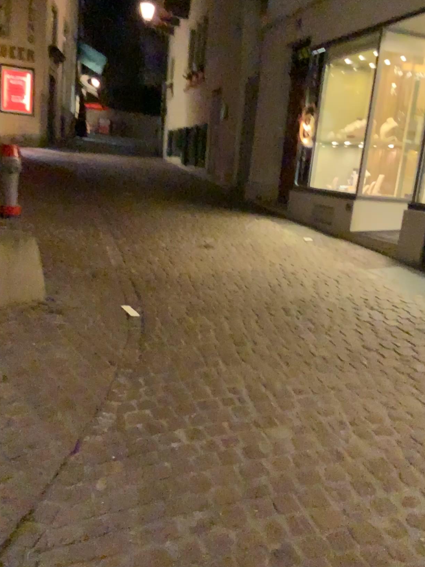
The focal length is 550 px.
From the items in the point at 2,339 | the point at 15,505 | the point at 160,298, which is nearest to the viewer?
the point at 15,505

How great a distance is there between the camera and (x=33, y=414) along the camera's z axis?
247 centimetres

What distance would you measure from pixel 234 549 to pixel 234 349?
1548 mm

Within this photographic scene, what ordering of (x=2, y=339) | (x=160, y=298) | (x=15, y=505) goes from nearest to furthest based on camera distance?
(x=15, y=505)
(x=2, y=339)
(x=160, y=298)

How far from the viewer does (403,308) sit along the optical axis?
4013 mm

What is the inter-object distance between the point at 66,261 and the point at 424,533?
3577 millimetres

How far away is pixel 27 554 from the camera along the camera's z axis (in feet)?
5.74

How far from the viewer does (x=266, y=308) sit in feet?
12.8

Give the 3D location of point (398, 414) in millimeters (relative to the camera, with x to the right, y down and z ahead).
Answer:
(856, 604, 2526)

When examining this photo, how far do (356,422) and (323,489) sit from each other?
530mm

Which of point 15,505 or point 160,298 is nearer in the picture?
point 15,505

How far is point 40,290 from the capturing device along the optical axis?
3677 millimetres

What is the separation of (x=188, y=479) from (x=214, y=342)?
1.30m

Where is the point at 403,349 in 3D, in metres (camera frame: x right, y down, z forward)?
(1.13, 0.39, 3.26)

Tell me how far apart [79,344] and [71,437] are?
89 cm

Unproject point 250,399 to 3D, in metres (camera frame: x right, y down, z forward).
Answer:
(0.19, 0.56, 2.67)

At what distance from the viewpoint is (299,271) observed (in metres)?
4.88

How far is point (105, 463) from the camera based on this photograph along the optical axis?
85.7 inches

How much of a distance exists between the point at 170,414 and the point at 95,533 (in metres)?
0.78

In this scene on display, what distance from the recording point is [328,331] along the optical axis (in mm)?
3513

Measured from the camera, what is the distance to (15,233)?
3.75 meters

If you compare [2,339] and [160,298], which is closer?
[2,339]
